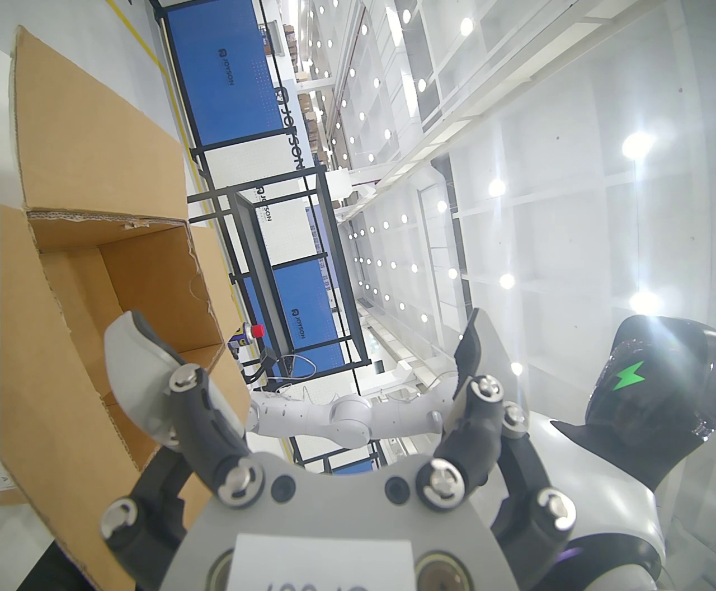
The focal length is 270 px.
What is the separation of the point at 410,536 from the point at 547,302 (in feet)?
17.78

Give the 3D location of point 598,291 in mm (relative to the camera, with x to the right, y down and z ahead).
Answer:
(3711, -127, 3685)

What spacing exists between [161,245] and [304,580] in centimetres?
52.0

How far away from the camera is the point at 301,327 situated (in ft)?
10.60

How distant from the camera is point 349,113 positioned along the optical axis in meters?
6.44

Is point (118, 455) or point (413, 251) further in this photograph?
point (413, 251)

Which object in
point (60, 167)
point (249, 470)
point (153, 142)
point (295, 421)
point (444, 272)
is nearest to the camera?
point (249, 470)

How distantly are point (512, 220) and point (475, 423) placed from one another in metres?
5.46

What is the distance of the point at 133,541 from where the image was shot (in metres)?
0.06

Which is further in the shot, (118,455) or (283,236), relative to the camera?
(283,236)

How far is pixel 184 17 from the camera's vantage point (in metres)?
2.41

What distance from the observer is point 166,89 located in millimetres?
2519

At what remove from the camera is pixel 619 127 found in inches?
112.60

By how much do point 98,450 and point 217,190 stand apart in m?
0.96

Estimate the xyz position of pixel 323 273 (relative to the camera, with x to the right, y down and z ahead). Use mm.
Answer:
(-223, -318, 3220)

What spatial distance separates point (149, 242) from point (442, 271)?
612.3 centimetres

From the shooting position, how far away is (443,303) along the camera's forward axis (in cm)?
601.3

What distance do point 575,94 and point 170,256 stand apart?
193.62 inches

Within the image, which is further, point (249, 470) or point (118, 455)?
point (118, 455)

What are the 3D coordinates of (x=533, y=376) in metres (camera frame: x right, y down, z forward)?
(3.240, 1.279, 4.401)

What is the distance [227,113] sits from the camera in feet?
8.76

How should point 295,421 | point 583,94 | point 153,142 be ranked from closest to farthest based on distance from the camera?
1. point 153,142
2. point 295,421
3. point 583,94

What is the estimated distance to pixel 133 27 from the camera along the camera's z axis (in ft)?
6.62
